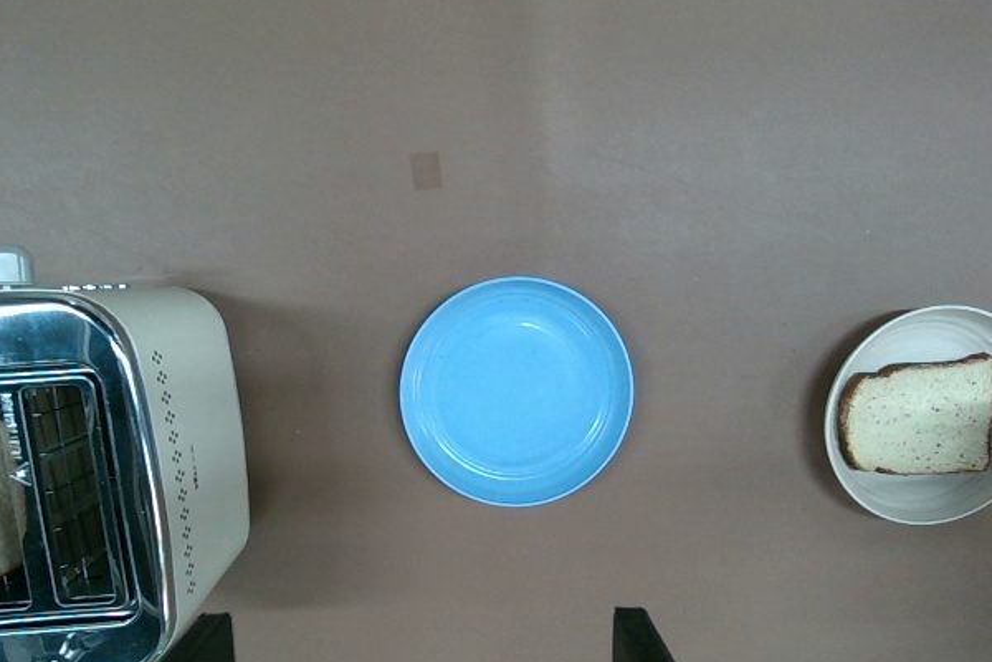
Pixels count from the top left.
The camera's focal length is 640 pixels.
If you had to point to where the toaster is, would you point left or right of centre? Left.
Which direction, left or right, would you tug the toaster to get it farther from the middle of the image? Left.
